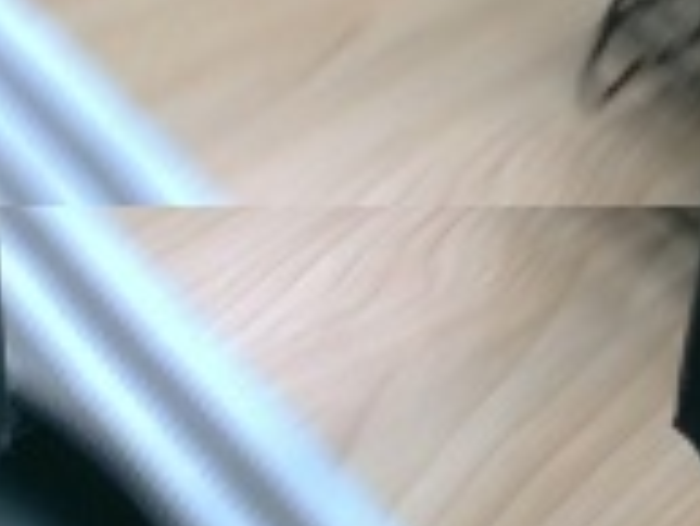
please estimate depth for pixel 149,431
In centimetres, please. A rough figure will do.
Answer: 27
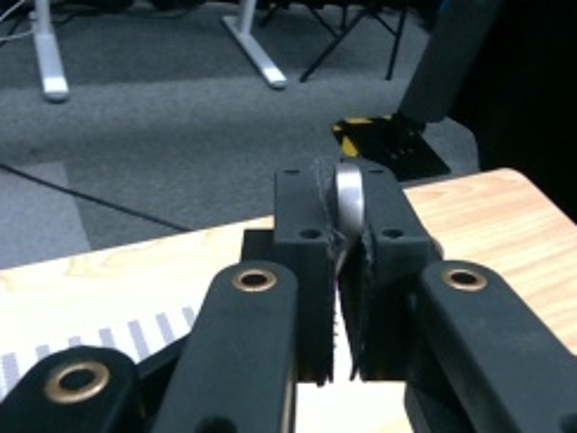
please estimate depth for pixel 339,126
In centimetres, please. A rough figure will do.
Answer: 183
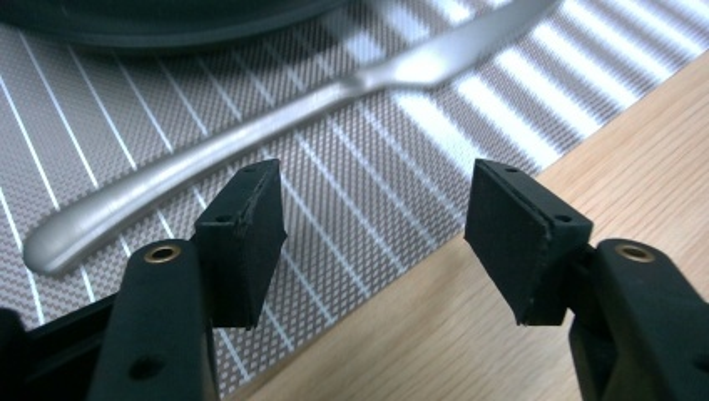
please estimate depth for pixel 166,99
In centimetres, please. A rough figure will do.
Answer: 14
